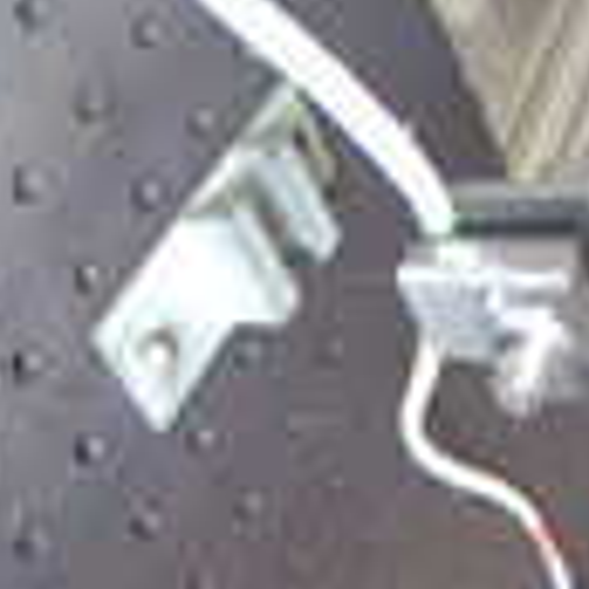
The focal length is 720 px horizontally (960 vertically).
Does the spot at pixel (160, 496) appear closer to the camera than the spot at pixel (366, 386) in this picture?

yes

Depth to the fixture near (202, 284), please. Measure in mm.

214 mm

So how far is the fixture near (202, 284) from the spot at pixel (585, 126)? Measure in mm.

273 mm

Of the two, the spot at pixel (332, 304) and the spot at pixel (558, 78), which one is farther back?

the spot at pixel (558, 78)

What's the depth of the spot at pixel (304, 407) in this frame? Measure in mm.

242 mm

